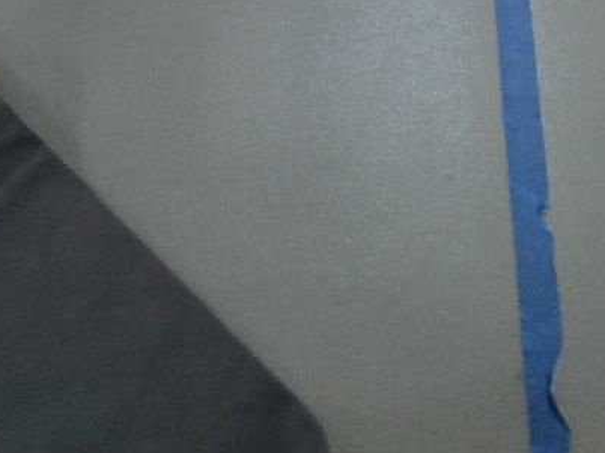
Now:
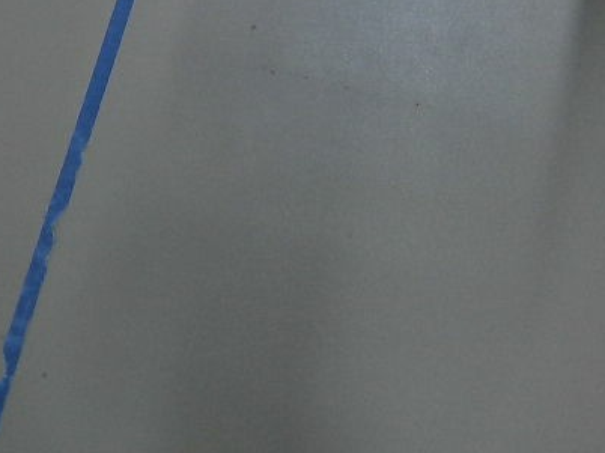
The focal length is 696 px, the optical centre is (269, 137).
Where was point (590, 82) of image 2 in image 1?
out of view
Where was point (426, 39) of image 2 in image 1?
out of view
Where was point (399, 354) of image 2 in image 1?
out of view
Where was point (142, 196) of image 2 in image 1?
out of view
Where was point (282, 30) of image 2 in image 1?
out of view
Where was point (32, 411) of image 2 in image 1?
out of view
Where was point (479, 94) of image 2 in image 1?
out of view
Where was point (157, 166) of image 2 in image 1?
out of view
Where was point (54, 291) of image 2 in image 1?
out of view
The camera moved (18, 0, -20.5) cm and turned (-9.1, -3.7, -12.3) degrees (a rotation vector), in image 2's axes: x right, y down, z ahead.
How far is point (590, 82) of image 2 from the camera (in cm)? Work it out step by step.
Same point in image 1: out of view, so can't triangulate
Depth by eye ≈ 37.5 cm
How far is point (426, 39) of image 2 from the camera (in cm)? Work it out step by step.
Same point in image 1: out of view, so can't triangulate
Depth by eye ≈ 38.4 cm
